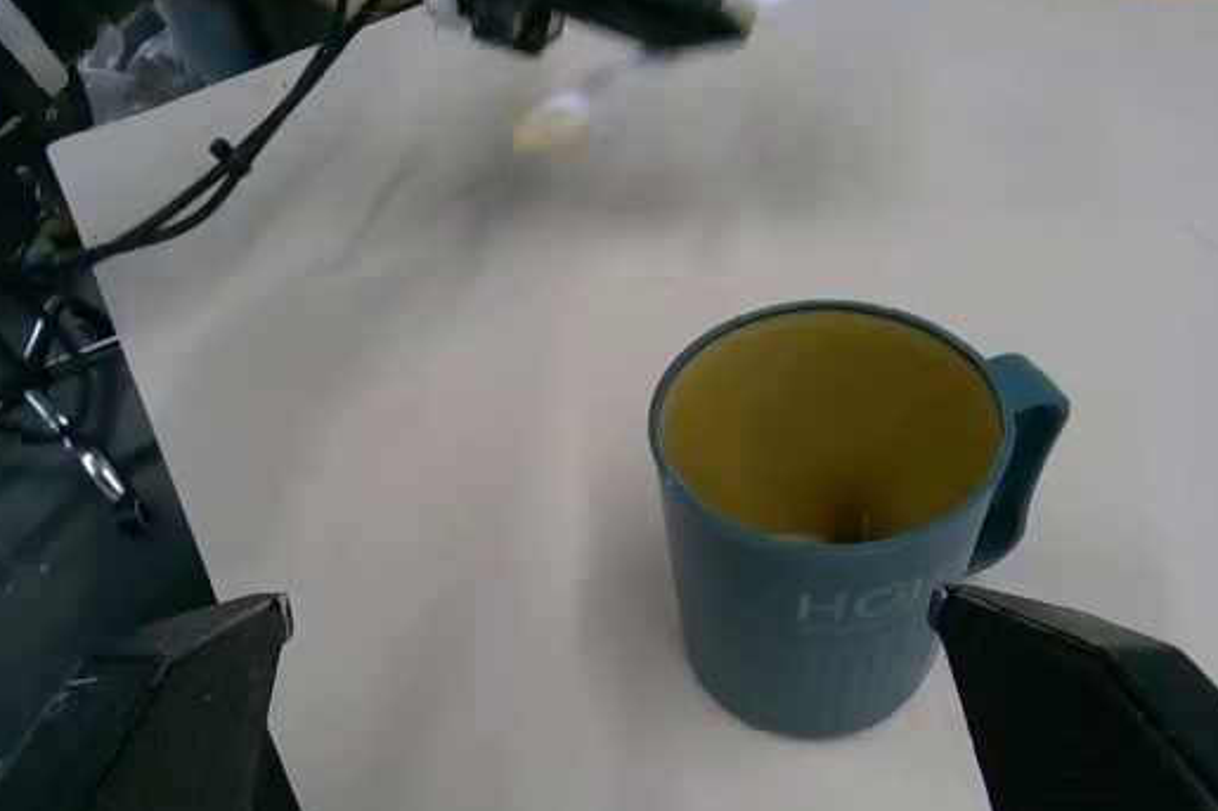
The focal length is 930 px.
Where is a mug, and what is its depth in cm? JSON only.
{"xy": [802, 422], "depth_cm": 24.5}
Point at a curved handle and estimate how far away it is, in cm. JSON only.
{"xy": [1039, 405], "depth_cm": 22.2}
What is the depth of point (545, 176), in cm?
44.5
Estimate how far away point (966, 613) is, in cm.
9.6
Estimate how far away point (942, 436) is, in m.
0.22
